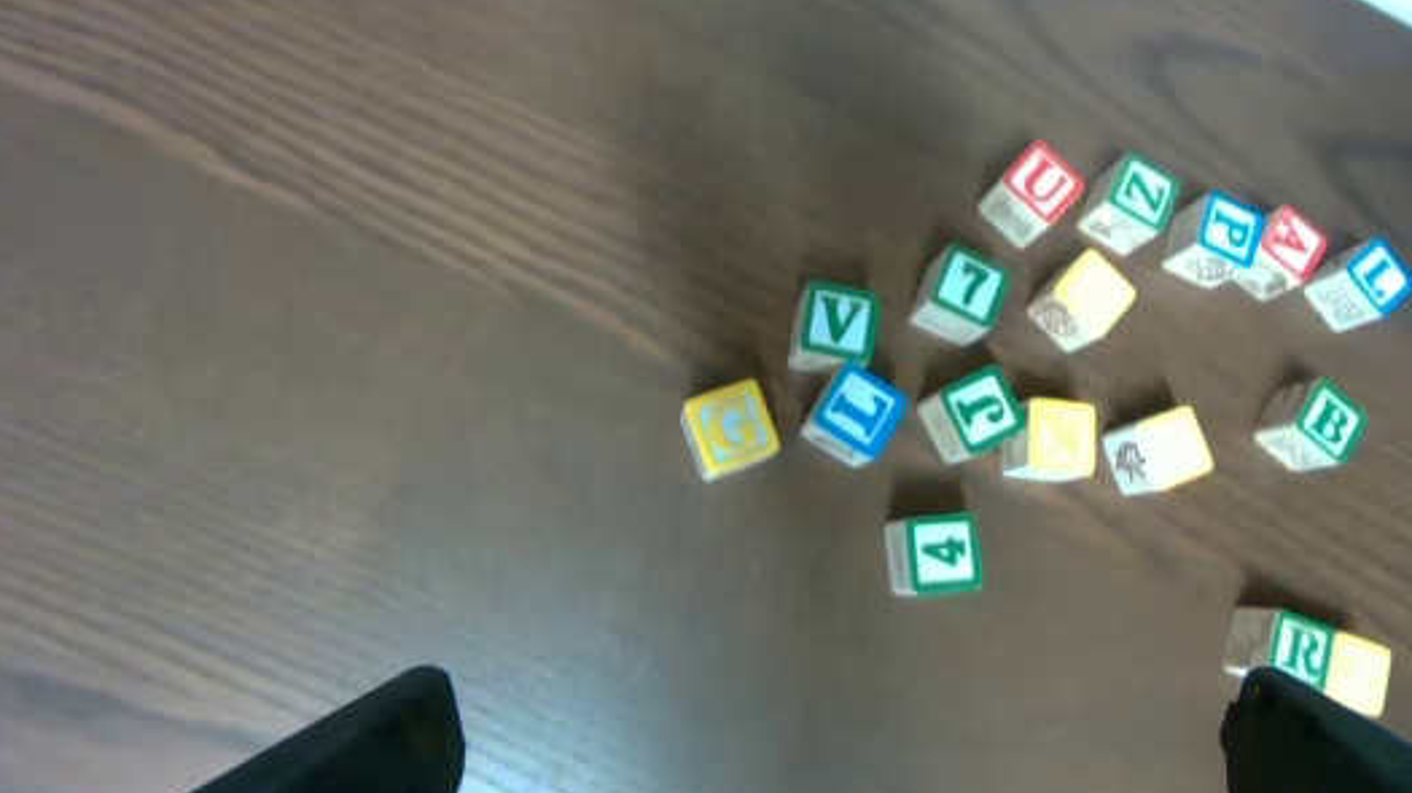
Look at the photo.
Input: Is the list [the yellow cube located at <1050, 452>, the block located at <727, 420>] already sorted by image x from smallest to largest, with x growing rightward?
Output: no
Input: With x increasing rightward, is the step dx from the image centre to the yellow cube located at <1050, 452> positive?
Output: yes
